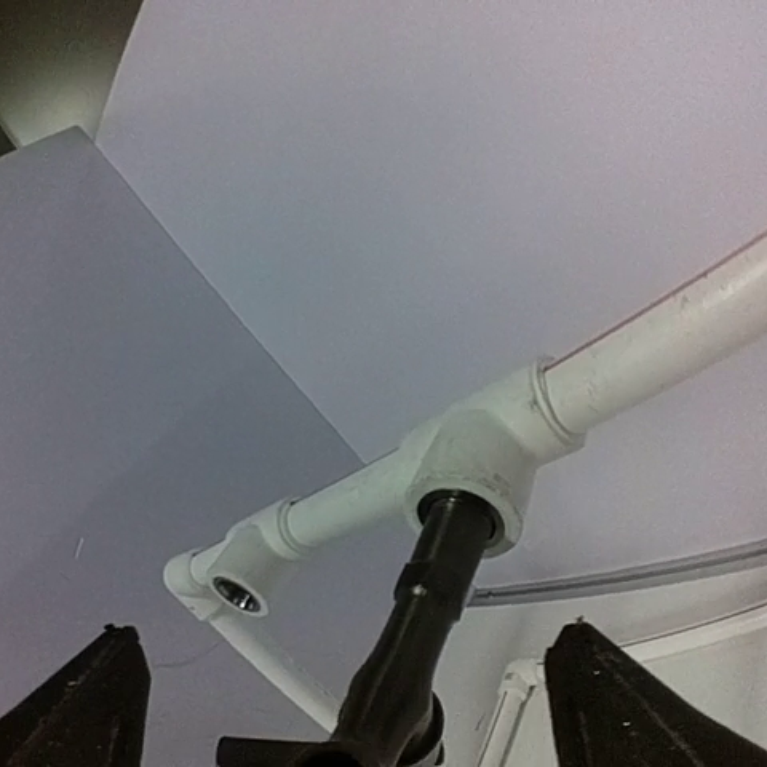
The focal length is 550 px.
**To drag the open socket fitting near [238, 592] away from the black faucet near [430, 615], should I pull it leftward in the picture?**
Yes.

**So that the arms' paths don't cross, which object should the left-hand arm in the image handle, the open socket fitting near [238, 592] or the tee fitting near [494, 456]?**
The open socket fitting.

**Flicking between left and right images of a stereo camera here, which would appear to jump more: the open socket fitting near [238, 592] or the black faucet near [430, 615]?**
The black faucet.

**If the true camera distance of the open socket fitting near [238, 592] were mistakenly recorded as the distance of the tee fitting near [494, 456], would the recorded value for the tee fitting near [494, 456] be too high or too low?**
Too high.

